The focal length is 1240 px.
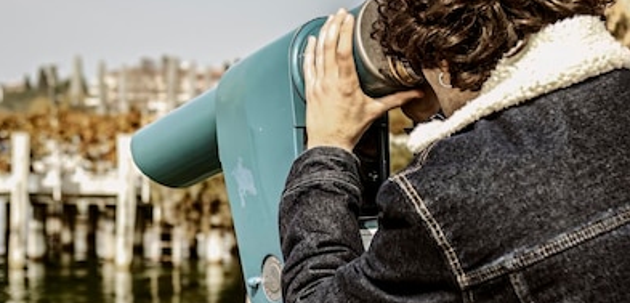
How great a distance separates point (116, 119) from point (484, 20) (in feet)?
62.4

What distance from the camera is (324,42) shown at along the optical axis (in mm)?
1614

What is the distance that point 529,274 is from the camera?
48.0 inches

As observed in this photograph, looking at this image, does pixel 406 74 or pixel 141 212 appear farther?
pixel 141 212

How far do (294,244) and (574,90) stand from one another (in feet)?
1.22

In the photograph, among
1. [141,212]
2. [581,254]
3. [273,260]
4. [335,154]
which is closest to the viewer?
[581,254]

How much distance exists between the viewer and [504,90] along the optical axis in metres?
1.29

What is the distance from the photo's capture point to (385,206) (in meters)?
1.28

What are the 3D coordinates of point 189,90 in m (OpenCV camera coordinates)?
(-2.44, -1.19, 24.34)

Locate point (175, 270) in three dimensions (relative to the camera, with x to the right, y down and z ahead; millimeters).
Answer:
(-1974, 1681, 17710)

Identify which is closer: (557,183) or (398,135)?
(557,183)

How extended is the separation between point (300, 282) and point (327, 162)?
0.56ft

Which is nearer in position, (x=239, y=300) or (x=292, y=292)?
(x=292, y=292)

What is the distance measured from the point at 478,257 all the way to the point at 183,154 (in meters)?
0.91

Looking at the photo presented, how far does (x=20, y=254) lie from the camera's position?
17556 millimetres

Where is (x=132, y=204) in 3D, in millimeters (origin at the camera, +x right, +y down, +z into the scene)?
(-2500, 724, 17123)

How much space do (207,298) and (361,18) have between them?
1363cm

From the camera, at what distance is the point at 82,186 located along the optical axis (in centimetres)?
1805

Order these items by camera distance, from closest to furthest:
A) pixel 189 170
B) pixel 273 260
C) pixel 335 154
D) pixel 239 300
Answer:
pixel 335 154
pixel 273 260
pixel 189 170
pixel 239 300

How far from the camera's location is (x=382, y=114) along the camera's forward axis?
1.64 m

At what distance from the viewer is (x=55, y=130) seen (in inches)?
783

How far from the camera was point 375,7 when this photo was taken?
1552 mm

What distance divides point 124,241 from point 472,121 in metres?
16.3
